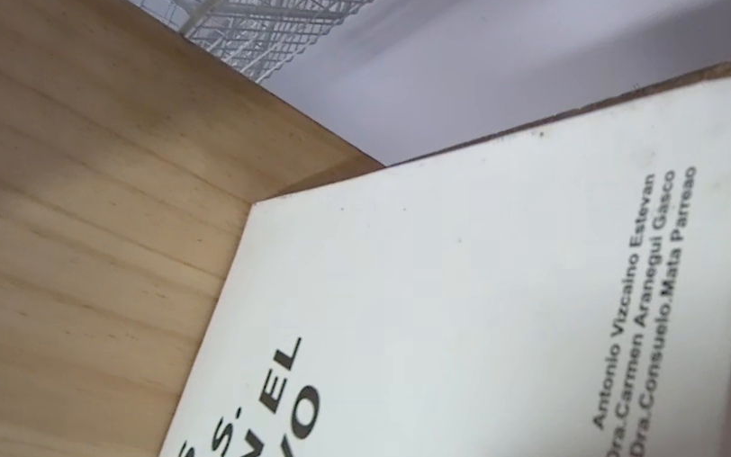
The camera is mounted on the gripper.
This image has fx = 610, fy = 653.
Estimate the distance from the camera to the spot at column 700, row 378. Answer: 2.9 inches
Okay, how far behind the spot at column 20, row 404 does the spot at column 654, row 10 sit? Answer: 5.2 inches
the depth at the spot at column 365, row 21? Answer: 20.4 inches
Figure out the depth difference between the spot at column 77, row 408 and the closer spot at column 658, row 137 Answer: 5.7 inches
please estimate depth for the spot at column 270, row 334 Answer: 8.3 inches
